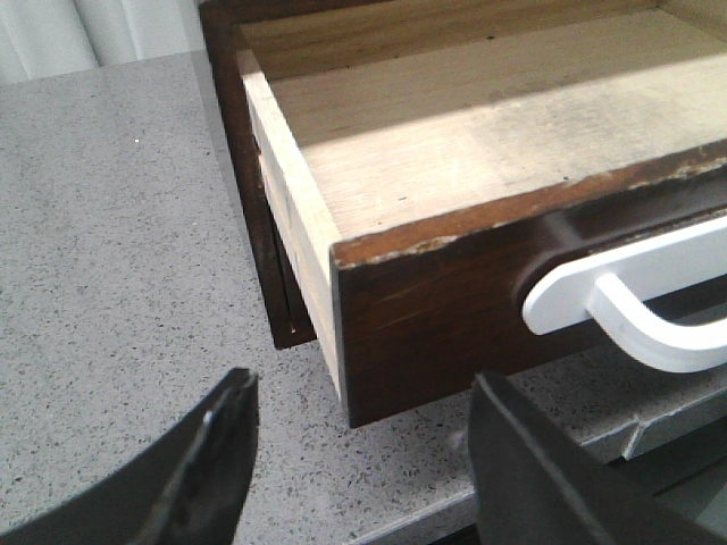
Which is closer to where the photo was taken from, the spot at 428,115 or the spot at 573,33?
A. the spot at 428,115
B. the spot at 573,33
A.

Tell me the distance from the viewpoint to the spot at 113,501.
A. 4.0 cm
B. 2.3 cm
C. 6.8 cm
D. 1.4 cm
C.

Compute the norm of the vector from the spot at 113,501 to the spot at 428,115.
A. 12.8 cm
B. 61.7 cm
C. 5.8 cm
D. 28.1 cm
D.

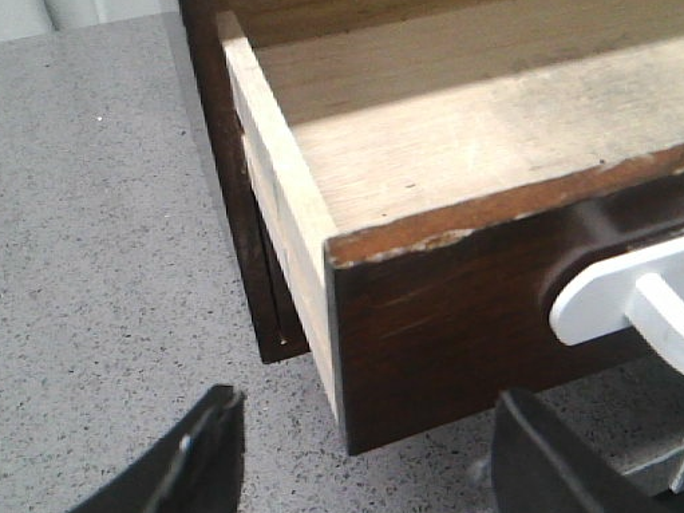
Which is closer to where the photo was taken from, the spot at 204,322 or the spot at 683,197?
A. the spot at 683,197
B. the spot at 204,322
A.

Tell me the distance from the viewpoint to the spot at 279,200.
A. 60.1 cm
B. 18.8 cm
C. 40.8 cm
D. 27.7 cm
B.

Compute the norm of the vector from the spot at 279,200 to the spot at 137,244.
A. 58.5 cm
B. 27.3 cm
B.

